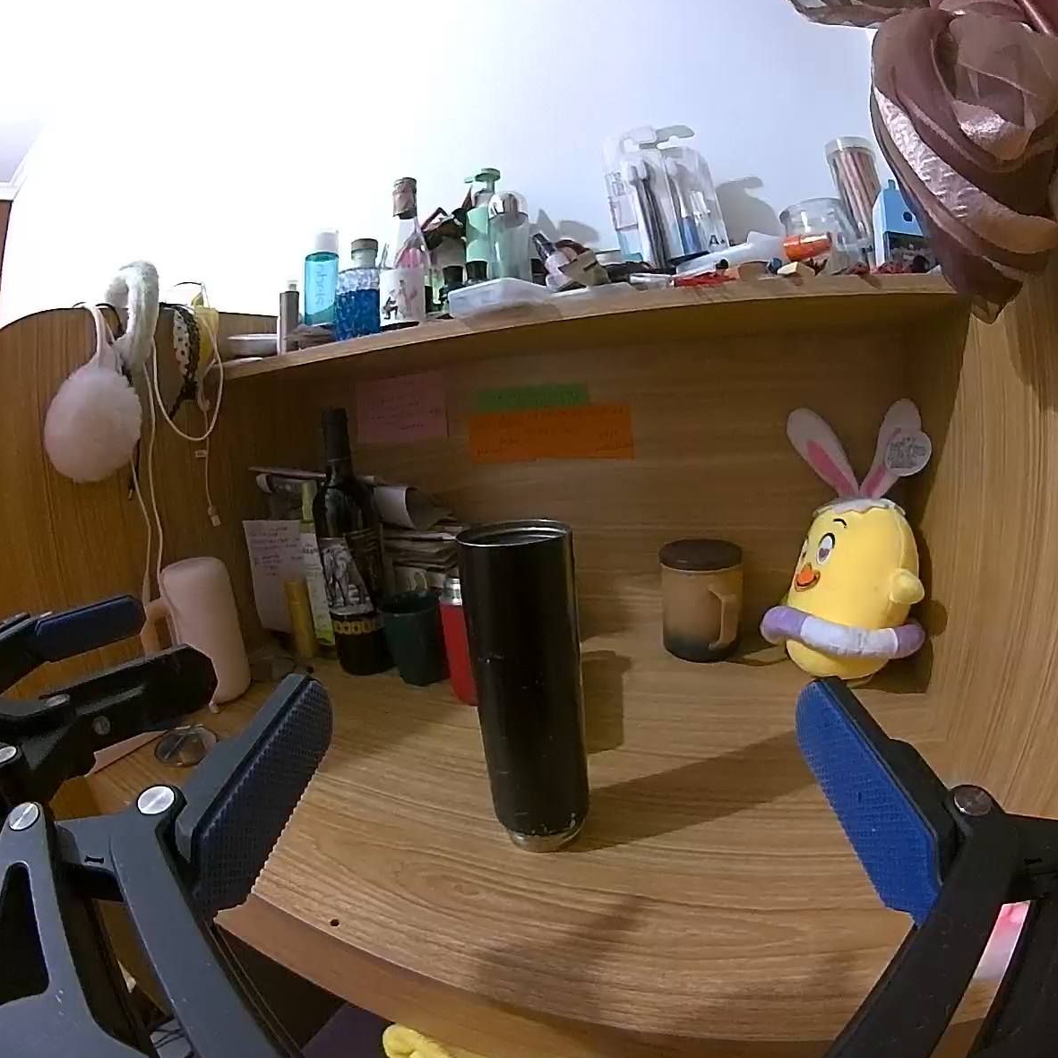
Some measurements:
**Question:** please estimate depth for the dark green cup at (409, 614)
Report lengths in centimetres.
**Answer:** 53.2 centimetres

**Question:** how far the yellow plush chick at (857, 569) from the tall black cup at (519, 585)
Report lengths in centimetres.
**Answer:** 32.8 centimetres

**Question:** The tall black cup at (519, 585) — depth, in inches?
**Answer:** 10.8 inches

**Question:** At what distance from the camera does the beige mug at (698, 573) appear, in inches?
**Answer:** 21.3 inches

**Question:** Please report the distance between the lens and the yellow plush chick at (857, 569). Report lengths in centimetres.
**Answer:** 43.9 centimetres

